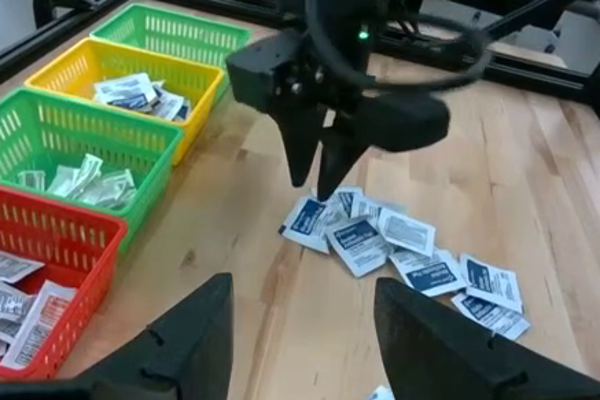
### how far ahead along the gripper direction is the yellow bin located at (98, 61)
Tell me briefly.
0.398 m in the pointing direction.

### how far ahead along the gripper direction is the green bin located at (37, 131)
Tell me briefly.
0.297 m in the pointing direction.

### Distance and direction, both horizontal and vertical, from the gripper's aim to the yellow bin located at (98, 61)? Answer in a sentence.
Move 0.192 m to the left and 0.051 m up to align with the yellow bin located at (98, 61).

